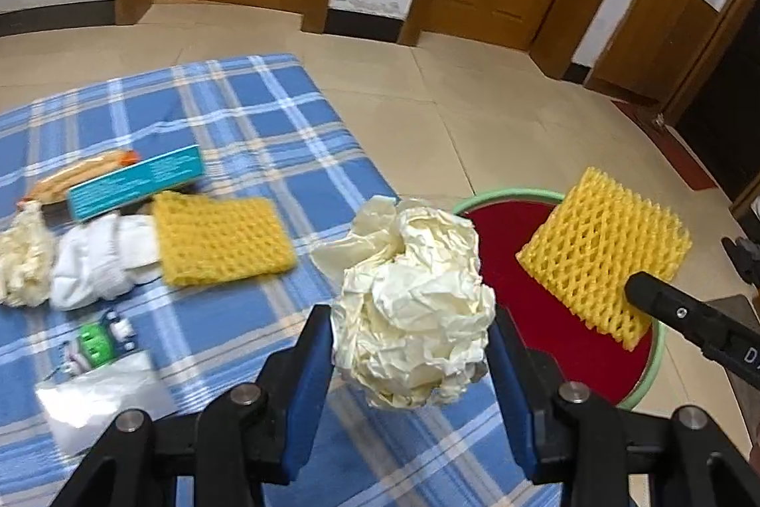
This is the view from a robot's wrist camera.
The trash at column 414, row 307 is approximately four centimetres in width.
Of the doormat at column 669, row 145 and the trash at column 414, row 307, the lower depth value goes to the trash.
